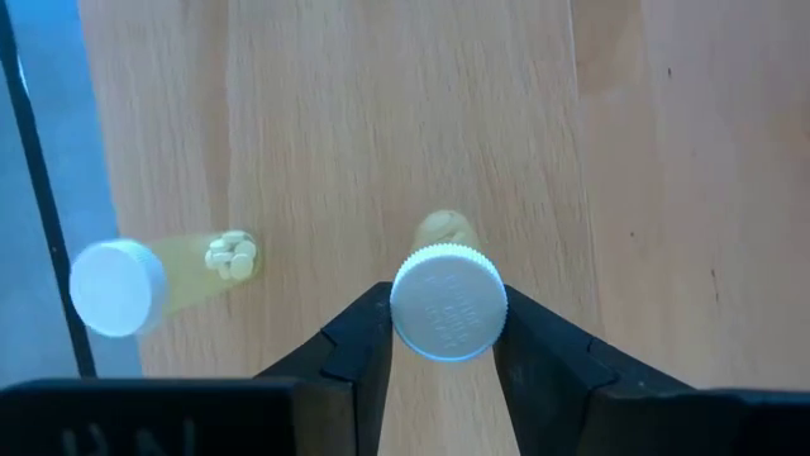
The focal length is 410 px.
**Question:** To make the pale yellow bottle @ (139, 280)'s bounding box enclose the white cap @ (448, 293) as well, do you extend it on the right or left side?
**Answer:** right

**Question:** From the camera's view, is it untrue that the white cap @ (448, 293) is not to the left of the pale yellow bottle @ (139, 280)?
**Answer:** no

